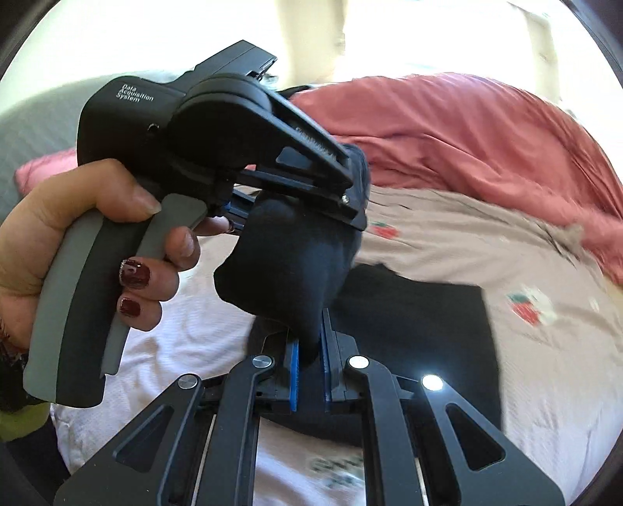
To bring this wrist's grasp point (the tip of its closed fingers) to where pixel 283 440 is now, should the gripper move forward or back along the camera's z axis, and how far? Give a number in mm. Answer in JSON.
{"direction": "forward", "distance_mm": 29}

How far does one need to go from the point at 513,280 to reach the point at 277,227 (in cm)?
40.3

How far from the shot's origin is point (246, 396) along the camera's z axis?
0.062 m

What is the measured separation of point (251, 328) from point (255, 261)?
18.8 centimetres

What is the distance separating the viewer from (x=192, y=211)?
96 mm

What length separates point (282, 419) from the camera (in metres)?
0.171

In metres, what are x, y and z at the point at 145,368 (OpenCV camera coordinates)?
(-0.193, 0.132, 0.210)

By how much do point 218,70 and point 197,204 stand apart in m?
0.072

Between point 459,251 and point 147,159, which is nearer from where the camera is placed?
point 147,159

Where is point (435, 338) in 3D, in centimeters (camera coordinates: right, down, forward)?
(14.2, 9.3, 23.1)

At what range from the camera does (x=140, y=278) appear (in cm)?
7.5

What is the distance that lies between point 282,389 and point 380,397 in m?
0.032

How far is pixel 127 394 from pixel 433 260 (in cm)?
47.2

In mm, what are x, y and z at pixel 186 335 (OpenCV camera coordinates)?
(-155, 100, 261)

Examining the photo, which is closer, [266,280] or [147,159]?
[147,159]

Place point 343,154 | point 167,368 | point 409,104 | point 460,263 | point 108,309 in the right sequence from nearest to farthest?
point 108,309 < point 343,154 < point 167,368 < point 460,263 < point 409,104

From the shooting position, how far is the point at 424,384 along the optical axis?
6.5 centimetres

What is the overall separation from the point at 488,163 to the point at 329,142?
2.078ft

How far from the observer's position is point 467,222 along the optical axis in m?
0.425

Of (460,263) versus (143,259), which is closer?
(143,259)

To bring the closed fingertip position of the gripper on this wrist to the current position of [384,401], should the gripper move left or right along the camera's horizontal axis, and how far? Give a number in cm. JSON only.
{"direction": "right", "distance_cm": 2.1}

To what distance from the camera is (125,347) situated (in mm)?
231

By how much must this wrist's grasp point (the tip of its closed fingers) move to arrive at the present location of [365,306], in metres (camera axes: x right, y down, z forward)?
(0.067, 0.026, 0.155)

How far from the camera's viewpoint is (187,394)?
0.059m

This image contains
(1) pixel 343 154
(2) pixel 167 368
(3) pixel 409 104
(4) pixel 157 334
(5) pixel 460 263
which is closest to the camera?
(1) pixel 343 154

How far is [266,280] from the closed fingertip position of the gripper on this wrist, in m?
0.040

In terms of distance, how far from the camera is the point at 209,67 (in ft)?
0.277
